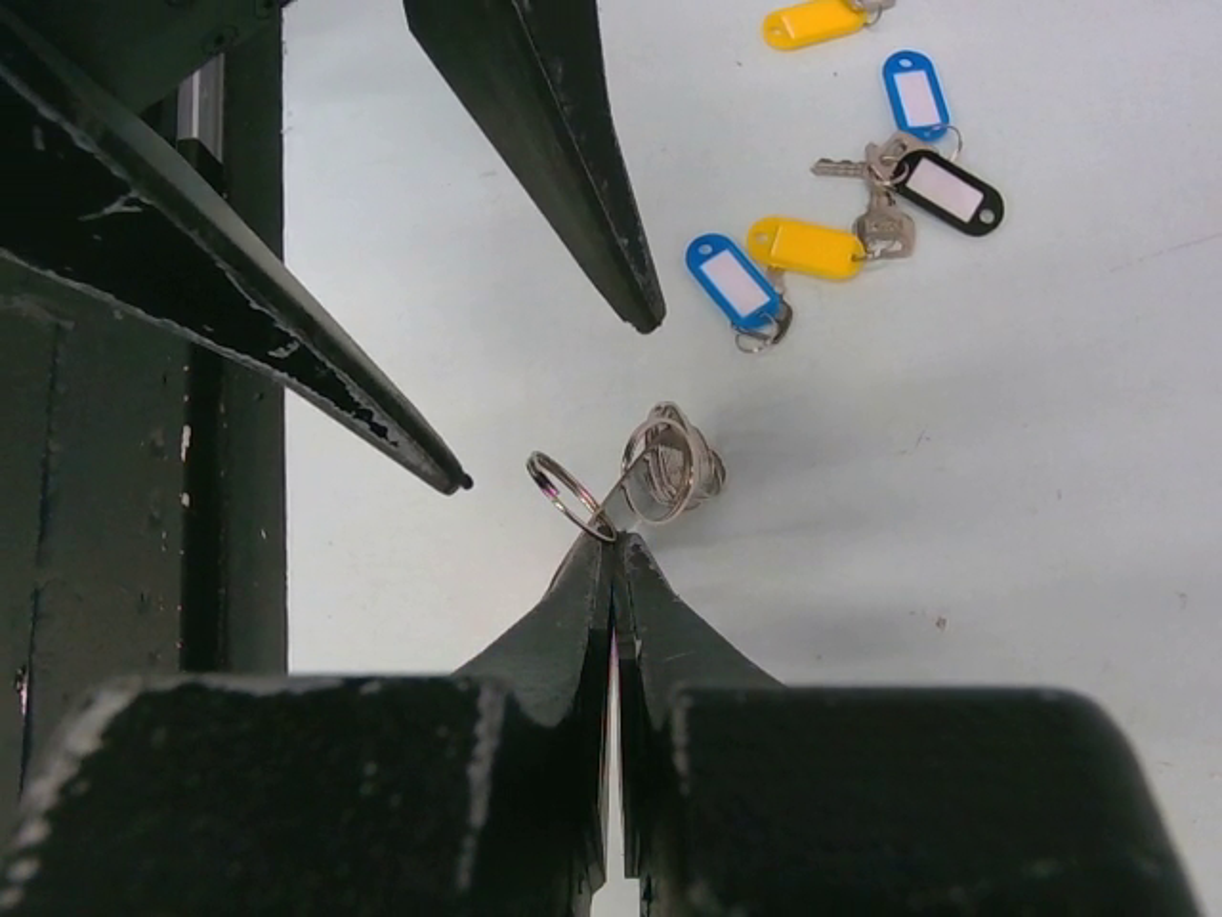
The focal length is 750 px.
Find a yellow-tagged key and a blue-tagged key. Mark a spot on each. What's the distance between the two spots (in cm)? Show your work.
Yellow-tagged key: at (787, 243), depth ≈ 30.8 cm
Blue-tagged key: at (913, 90), depth ≈ 32.2 cm
Offset in the image plane ≈ 9.3 cm
Depth offset = 32.2 − 30.8 = 1.4 cm
Straight-line distance = √(offset in the image plane² + depth offset²) = √(9.3² + 1.4²) = 9.4 cm
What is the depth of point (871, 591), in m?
0.28
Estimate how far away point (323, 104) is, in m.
0.35
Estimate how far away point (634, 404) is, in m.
0.30
